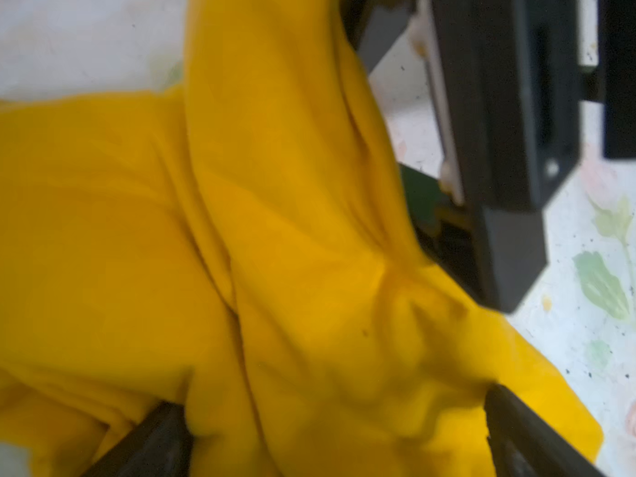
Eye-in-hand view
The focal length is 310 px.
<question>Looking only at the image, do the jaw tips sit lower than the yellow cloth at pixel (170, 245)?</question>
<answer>Yes.</answer>
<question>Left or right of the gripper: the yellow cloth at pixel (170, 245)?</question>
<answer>Left.</answer>
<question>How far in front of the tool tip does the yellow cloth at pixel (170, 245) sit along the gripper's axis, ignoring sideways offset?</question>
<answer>0.021 meters.</answer>
